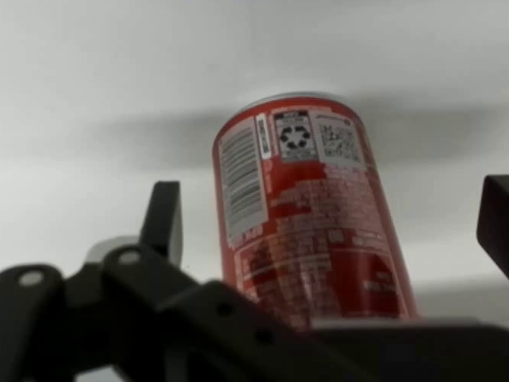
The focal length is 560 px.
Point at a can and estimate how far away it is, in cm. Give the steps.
Pixel: (327, 208)
Edges: (219, 220), (386, 201)
Apparent size = √((386 − 219)² + (220 − 201)²) = 168 px
Actual size ≈ 5.3 cm
Depth = focal length × actual size ÷ apparent size = 560 × 5.3 ÷ 168 = 17.7 cm
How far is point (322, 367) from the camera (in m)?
0.076
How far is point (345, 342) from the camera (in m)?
0.090
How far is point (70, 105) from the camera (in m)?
0.185
